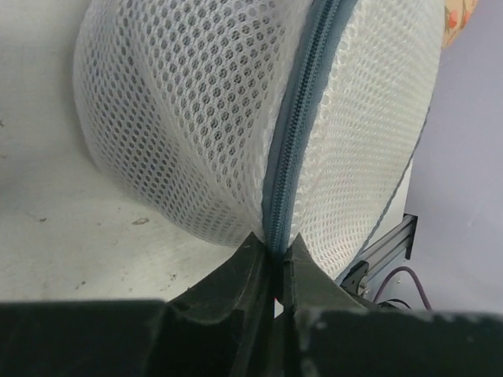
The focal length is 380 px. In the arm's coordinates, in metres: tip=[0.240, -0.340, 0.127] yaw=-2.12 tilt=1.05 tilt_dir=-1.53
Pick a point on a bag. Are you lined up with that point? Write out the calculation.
Bag: pixel (187, 112)
Going straight down, the gripper lands at: (116, 180)
Gap right in the picture ≈ -0.025 m (measured in the arm's xy plane; from this camera angle, the point appears right of the landing spot)
Gap up in the picture ≈ 0.051 m
Picture right, in the arm's axes = (cos(yaw), sin(yaw)) = (cos(-2.12), sin(-2.12)) = (-0.522, -0.853)
Picture up, in the arm's axes = (-sin(yaw), cos(yaw)) = (0.853, -0.522)
Move = gap right × picture right + gap up × picture up = -0.025 × (-0.522, -0.853) + 0.051 × (0.853, -0.522) = (0.057, -0.005) m
Target = tip + move = (0.240, -0.340) + (0.057, -0.005) = (0.297, -0.345) m
Length of the move = √(0.057² + (-0.005)²) = 0.057 m
Lined up (within 0.02 m)? 0.057 ≥ 0.02, so no
